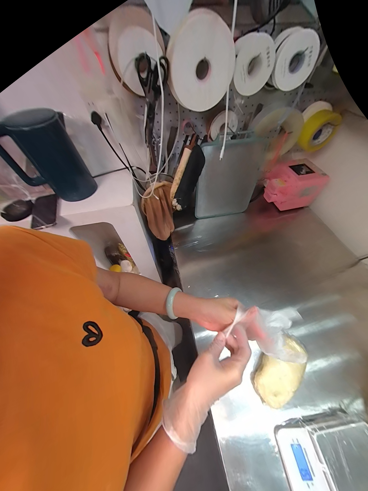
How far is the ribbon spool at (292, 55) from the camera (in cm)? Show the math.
Endpoints: (294, 27), (294, 89)
Physical span ≈ 16.5 cm
Span in pixels = 89 - 27 = 62 px
Focal length ≈ 160 px
Depth = focal length * physical span / span in pixels = 160 * 16.5 / 62 = 42.6 cm
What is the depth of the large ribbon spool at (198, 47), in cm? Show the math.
Endpoints: (197, 8), (204, 111)
Physical span ≈ 24.8 cm
Span in pixels = sqrt((204 - 197)^2 + (111 - 8)^2) = 103 px
Depth = focal length * physical span / span in pixels = 160 * 24.8 / 103 = 38.5 cm
